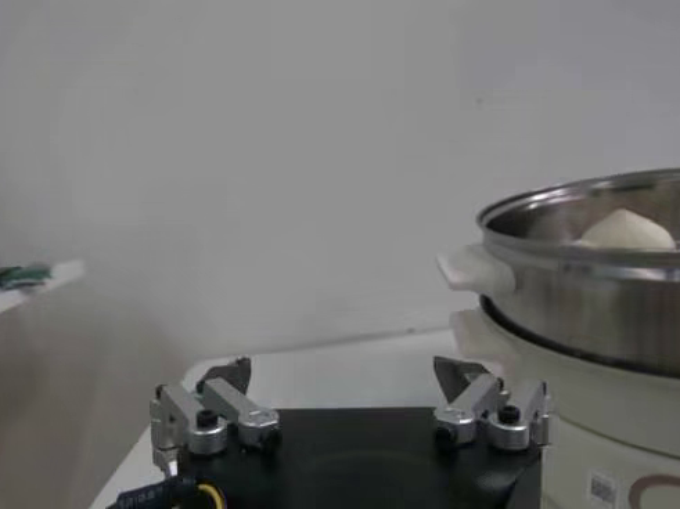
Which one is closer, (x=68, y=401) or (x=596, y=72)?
(x=596, y=72)

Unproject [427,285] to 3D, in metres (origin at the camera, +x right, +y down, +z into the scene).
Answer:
(0.131, 0.047, 0.695)

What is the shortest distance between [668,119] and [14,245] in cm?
98.4

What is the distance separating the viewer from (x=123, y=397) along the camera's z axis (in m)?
0.770

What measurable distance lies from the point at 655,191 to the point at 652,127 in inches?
9.31

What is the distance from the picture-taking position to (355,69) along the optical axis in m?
0.623

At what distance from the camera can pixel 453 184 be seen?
0.656 m

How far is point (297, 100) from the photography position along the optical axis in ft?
2.087

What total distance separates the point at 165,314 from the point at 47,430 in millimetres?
341

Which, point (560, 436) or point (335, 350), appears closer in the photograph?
point (560, 436)

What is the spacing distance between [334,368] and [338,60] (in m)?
0.425

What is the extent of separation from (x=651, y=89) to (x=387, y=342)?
0.495 metres

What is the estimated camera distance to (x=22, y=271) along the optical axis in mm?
534

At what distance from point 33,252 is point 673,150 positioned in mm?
962

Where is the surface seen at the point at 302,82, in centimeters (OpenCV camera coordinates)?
(-5.3, -23.9, 63.0)

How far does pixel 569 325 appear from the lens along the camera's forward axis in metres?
0.286

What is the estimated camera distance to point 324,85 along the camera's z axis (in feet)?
2.064

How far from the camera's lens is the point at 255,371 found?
671 mm

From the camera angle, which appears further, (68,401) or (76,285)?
(68,401)

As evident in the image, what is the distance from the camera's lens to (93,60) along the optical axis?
24.96 inches

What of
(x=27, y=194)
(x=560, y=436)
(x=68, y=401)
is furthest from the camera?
(x=68, y=401)

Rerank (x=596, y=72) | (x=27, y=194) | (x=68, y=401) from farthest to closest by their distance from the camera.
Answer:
1. (x=68, y=401)
2. (x=27, y=194)
3. (x=596, y=72)

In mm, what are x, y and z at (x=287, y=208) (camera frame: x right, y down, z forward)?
(-79, -69, 675)
